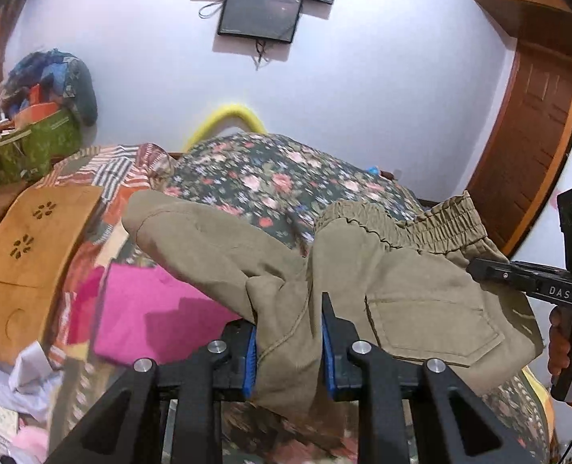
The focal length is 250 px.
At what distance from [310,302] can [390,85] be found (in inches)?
66.68

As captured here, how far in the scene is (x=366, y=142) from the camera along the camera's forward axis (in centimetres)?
156.8

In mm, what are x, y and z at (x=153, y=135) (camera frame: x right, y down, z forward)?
(-775, -568, 1227)

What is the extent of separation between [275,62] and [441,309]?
140.6 centimetres

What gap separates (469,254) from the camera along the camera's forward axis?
0.589 ft

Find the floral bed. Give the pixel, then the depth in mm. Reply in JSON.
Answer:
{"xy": [288, 179], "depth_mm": 569}

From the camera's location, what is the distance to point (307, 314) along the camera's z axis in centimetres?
10.0

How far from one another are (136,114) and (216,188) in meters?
1.098

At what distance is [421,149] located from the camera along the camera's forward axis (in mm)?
1673

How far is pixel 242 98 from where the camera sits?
1229mm

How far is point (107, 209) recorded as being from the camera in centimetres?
57.6

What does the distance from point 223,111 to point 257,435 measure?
139.9cm

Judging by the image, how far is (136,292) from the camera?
0.278 m

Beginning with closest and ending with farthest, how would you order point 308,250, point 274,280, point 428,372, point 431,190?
point 428,372
point 274,280
point 308,250
point 431,190

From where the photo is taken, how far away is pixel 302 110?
1.347 m

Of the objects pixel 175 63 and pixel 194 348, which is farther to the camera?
pixel 175 63

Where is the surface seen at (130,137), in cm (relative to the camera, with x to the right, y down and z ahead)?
(-92.2, -56.5, 118.6)

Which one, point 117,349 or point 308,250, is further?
point 308,250
